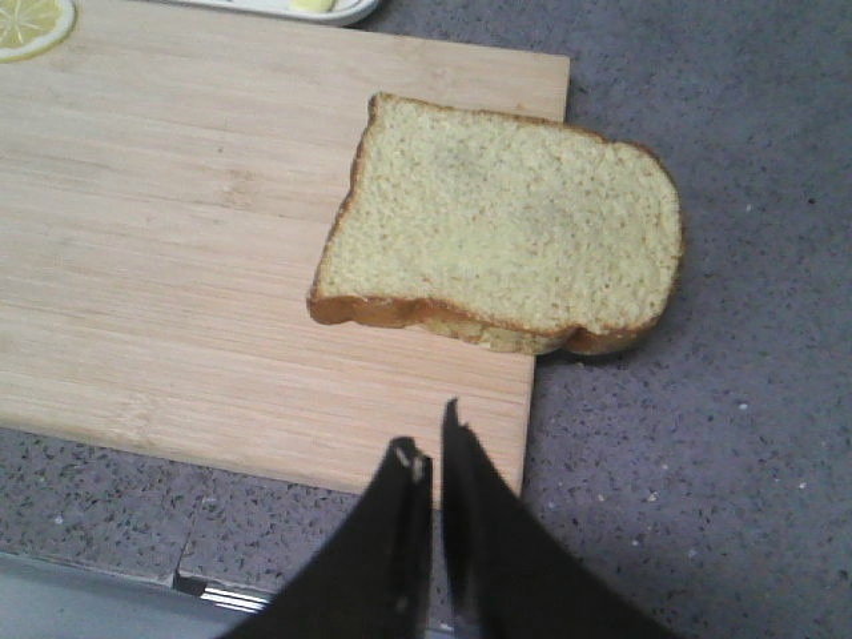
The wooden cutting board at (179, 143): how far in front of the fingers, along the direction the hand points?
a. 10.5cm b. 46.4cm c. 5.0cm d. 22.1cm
d
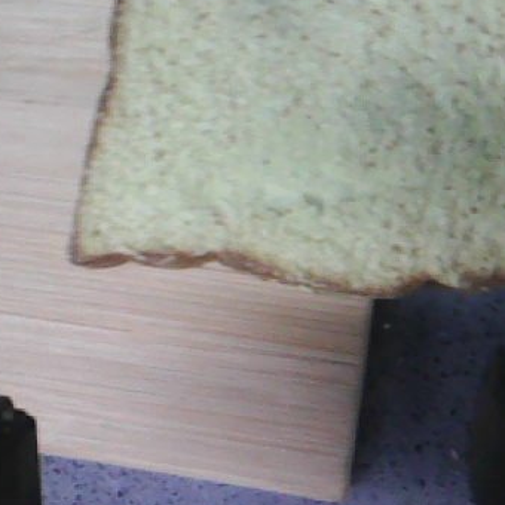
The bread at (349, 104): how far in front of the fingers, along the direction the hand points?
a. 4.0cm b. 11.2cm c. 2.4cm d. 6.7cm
b
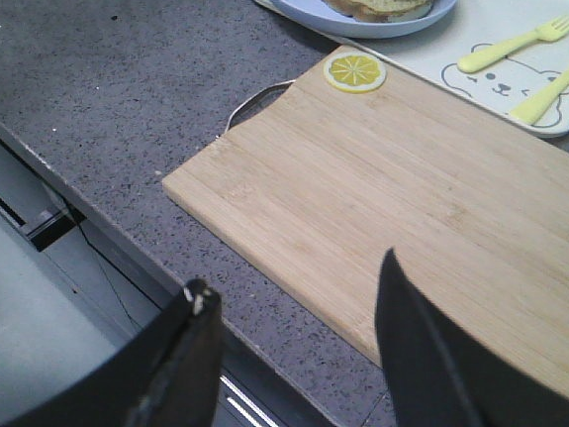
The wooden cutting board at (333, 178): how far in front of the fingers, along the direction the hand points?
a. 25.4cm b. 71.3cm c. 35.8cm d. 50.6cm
a
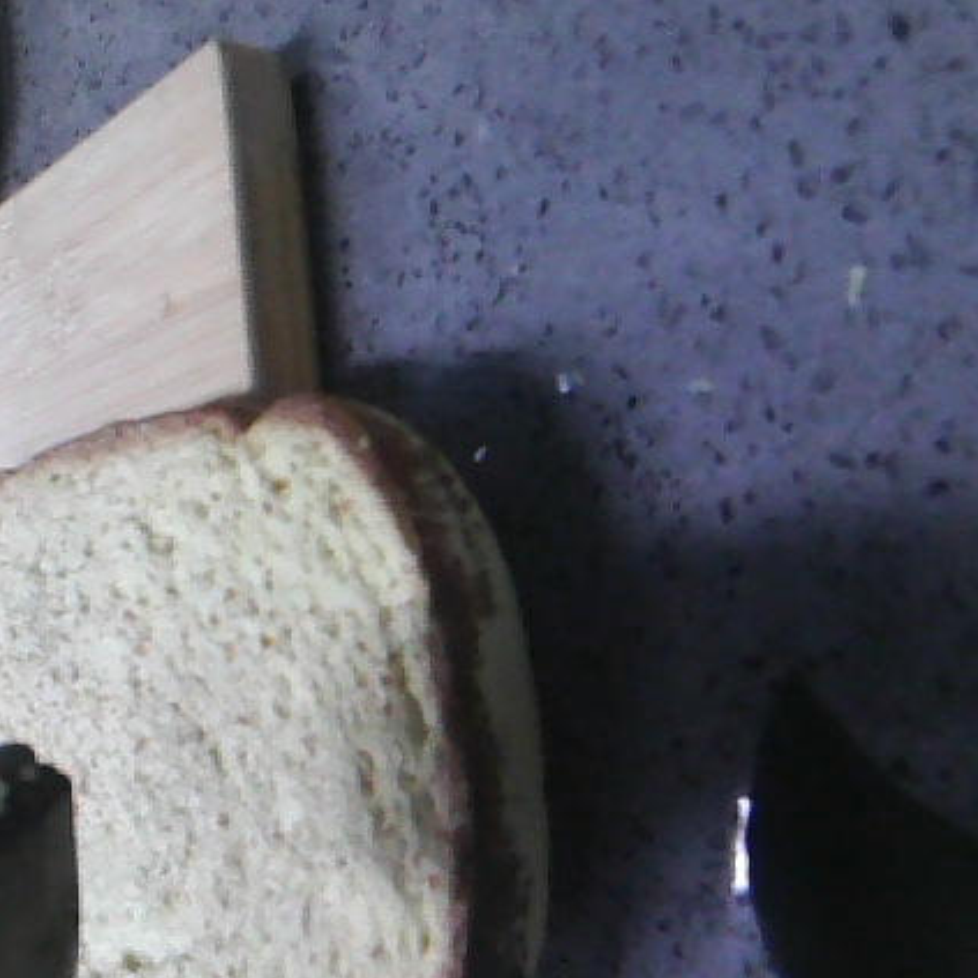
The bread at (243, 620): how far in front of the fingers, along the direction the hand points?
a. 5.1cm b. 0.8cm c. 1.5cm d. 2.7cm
a
